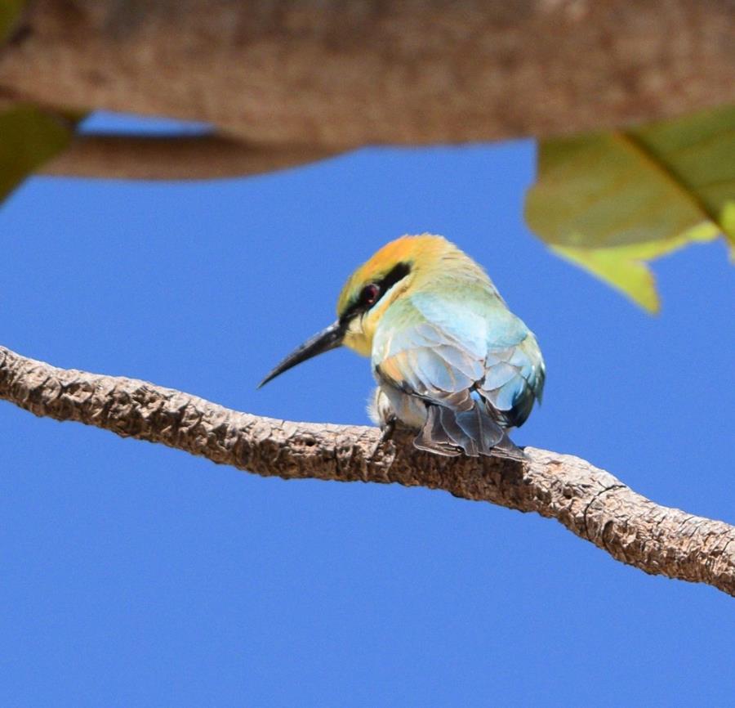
Before the grasp: does the bird fit within a 10 cm grip aperture?
A) Yes B) No
A

